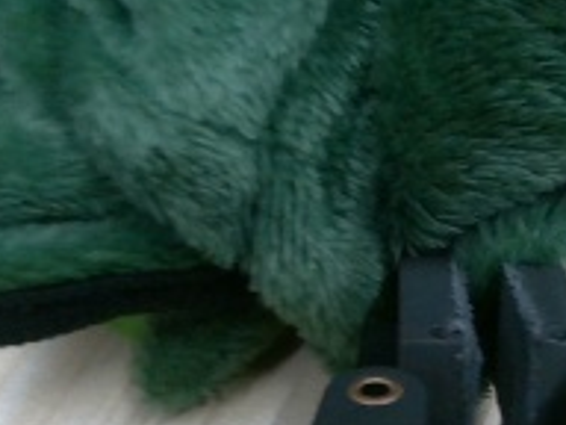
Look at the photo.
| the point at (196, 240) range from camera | 9.0 centimetres. |
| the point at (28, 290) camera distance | 10.4 centimetres. |
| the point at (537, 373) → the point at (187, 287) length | 4.9 centimetres. |
